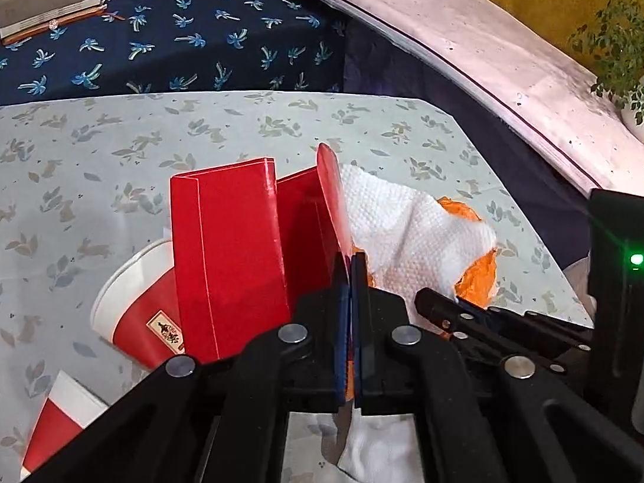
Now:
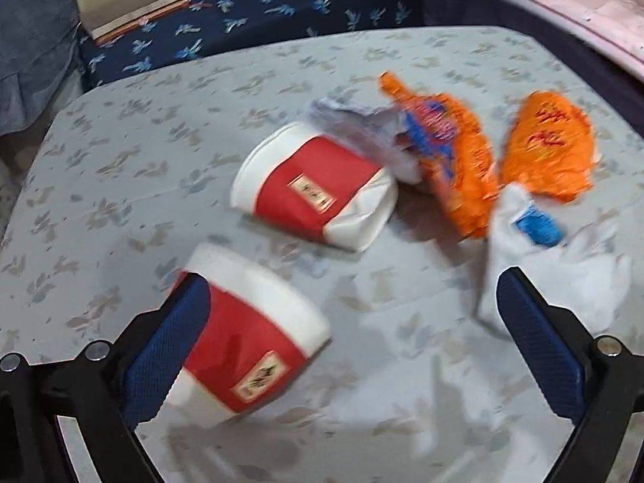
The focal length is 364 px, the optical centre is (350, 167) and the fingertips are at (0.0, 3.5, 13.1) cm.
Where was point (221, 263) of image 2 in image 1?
[76, 395]
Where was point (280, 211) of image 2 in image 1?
[138, 349]
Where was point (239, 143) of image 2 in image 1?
[110, 230]
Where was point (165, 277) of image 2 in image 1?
[35, 382]
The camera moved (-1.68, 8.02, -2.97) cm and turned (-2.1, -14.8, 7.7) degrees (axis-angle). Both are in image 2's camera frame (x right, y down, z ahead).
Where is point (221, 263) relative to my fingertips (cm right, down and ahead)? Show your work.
Same point in image 1: (76, 395)
Lens distortion: too large to triangulate
Depth by eye ≈ 18.2 cm
Right of the camera ≈ -6.9 cm
Down from the camera ≈ 5.2 cm
Offset = (right, down, depth) - fingertips = (-6.9, 5.2, 18.2) - (0.0, 3.5, 13.1) = (-6.9, 1.7, 5.1) cm
If I closed now, would that point be between the fingertips? no
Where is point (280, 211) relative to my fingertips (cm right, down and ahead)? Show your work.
Same point in image 1: (138, 349)
Lens distortion: too large to triangulate
Depth by eye ≈ 21.2 cm
Right of the camera = (x - centre x) × depth / focal length = (280 - 350) × 21.2 / 364 = -4.1 cm
Down from the camera = (y - centre y) × depth / focal length = (211 - 167) × 21.2 / 364 = 2.6 cm
Offset = (right, down, depth) - fingertips = (-4.1, 2.6, 21.2) - (0.0, 3.5, 13.1) = (-4.1, -0.9, 8.1) cm
If I closed now, would that point be between the fingertips? no
